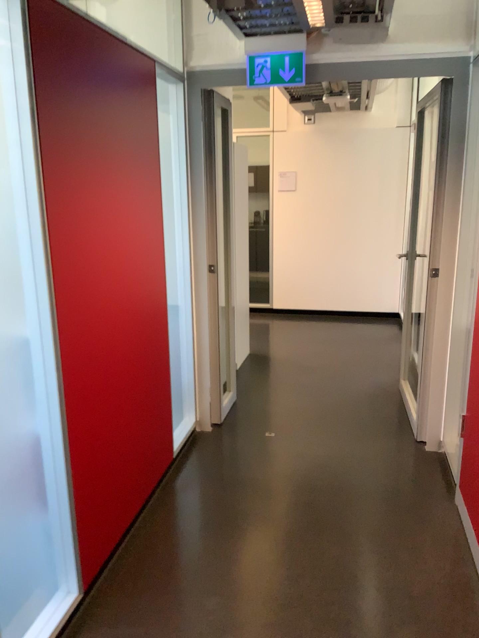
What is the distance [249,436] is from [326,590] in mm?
1387

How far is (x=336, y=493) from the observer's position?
9.10ft

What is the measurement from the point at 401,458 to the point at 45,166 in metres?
2.50

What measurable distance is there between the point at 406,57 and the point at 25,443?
2529 mm

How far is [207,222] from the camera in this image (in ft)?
10.7

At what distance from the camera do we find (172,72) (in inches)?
118

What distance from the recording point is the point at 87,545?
205cm

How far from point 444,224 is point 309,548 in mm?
1802

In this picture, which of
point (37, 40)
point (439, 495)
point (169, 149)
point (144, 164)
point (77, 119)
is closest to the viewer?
point (37, 40)

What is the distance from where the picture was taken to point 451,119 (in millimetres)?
2801

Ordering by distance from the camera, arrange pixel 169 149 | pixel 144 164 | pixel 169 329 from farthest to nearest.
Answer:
pixel 169 329 > pixel 169 149 > pixel 144 164

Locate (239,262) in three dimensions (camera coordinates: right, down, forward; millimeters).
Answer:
(9, -435, 4617)

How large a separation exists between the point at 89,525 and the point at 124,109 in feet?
5.57

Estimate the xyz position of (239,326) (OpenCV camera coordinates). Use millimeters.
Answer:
(9, 128, 4691)

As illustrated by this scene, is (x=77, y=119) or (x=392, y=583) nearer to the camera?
(x=77, y=119)

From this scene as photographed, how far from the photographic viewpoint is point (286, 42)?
276 cm

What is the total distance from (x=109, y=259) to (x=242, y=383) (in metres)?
2.36

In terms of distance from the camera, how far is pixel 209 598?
2092 millimetres

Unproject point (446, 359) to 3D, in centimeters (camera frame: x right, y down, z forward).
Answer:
(119, 27, 305)

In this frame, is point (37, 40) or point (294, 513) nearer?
point (37, 40)

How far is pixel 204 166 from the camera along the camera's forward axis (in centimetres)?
319

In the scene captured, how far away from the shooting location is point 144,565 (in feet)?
7.45
